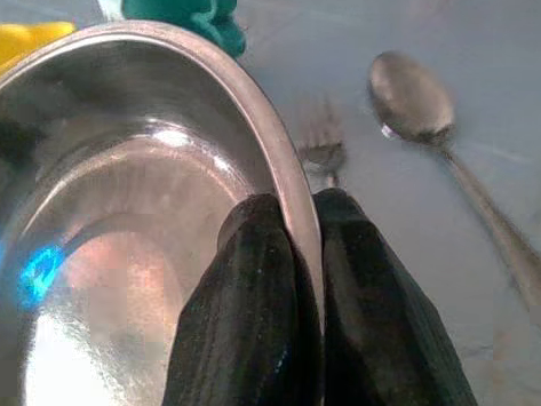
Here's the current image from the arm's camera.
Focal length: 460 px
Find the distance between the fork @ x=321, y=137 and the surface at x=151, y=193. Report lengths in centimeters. Estimated: 13.7 centimeters.
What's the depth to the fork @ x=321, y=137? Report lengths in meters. It's about 0.259 meters away.
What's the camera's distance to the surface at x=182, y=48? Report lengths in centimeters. Close to 10.8 centimeters.
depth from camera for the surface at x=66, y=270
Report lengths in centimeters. 15.6 centimeters from the camera.
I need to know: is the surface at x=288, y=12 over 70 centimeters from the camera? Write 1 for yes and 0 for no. 0
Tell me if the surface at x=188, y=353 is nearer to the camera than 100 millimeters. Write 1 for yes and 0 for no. 1
